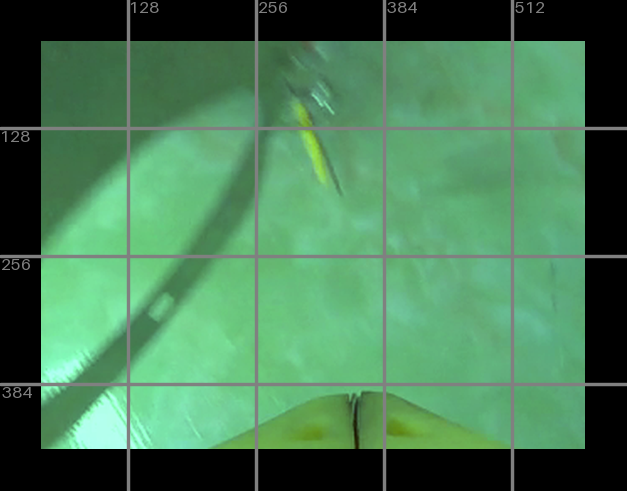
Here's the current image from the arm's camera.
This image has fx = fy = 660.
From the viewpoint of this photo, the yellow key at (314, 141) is 29 centimetres away.
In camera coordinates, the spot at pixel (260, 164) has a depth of 29 centimetres.
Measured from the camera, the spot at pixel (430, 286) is 26 centimetres away.
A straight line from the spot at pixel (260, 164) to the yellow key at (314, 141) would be 3 centimetres long.
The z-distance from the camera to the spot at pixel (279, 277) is 28 centimetres.
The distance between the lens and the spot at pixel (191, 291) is 28 centimetres.
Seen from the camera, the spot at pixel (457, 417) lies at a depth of 24 centimetres.
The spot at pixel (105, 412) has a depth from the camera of 27 centimetres.
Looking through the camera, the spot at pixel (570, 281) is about 25 centimetres away.
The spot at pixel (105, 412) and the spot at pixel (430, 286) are 14 centimetres apart.
